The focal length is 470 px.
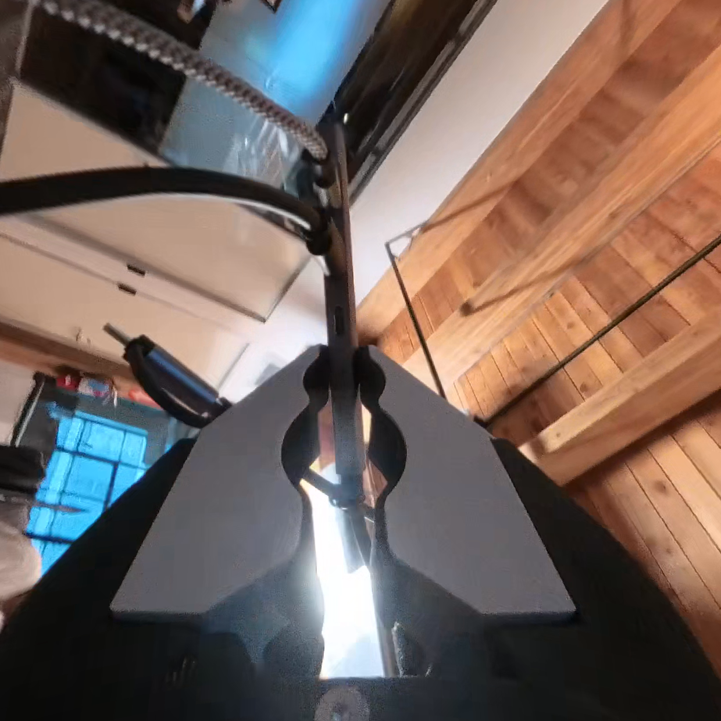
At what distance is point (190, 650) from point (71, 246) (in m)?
4.67

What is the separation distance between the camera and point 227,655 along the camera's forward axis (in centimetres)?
5.6

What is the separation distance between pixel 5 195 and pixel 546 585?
0.12 m

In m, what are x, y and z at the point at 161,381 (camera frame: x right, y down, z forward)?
(-0.054, 0.007, 0.124)

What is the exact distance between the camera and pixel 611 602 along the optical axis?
2.53 inches

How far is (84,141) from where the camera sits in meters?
3.48

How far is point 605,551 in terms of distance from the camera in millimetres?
72

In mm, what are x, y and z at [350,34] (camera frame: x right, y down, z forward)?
(-84, -2223, 3404)

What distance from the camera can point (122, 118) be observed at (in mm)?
3502

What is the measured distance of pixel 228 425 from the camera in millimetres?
98

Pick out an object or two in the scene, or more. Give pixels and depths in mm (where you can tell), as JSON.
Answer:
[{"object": "braided cable", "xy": [90, 9]}, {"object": "loose plug", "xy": [169, 377], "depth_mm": 125}, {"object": "smooth black cable", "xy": [29, 196]}, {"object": "thin grey hub", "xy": [341, 292], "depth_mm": 132}]

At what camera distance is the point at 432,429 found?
98 millimetres

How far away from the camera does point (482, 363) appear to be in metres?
3.62
